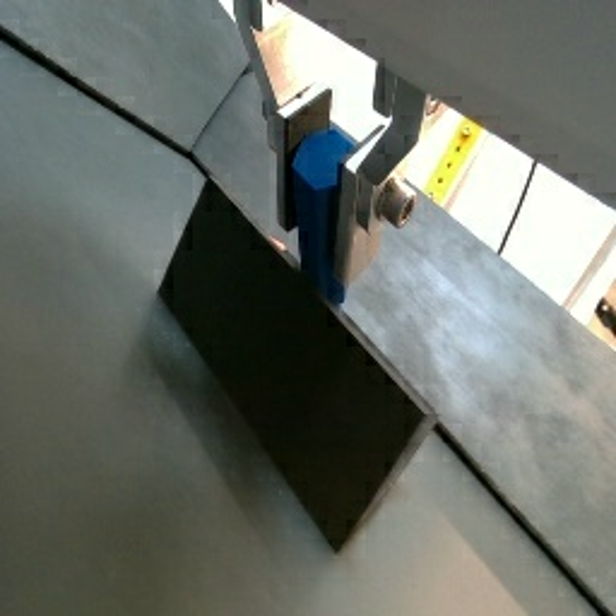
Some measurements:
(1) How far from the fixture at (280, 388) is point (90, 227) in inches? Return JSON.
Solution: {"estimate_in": 4.5}
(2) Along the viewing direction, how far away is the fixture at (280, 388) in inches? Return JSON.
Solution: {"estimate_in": 5.7}
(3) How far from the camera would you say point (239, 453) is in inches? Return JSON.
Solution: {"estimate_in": 5.3}
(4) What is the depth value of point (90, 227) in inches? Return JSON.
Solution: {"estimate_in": 7.2}
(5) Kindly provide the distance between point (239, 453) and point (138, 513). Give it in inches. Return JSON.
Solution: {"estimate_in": 1.8}
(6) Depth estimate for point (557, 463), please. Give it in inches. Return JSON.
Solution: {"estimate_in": 12.7}
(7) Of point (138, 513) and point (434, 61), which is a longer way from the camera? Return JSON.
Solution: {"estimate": "point (138, 513)"}
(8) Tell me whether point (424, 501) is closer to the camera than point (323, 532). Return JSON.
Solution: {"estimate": false}
